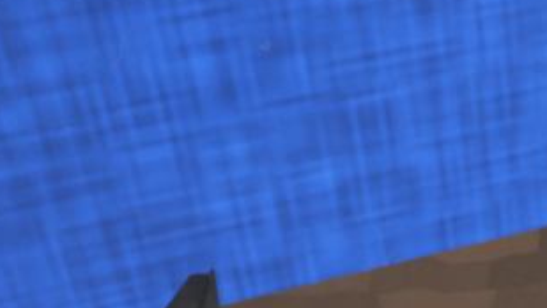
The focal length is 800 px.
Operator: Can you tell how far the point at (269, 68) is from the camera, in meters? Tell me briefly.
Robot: The distance between the lens and the point at (269, 68) is 0.291 m.
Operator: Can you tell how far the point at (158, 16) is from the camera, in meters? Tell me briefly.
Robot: The distance between the lens and the point at (158, 16) is 0.280 m.
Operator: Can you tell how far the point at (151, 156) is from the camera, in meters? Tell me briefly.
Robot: The distance between the lens and the point at (151, 156) is 0.297 m.
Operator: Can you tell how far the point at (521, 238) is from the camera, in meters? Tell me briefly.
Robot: The distance between the lens and the point at (521, 238) is 1.084 m.
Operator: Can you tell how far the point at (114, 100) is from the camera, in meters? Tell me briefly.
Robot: The distance between the lens and the point at (114, 100) is 0.289 m.
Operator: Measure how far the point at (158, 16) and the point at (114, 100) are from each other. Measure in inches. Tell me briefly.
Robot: The 3D distance between the point at (158, 16) and the point at (114, 100) comes to 1.3 in.
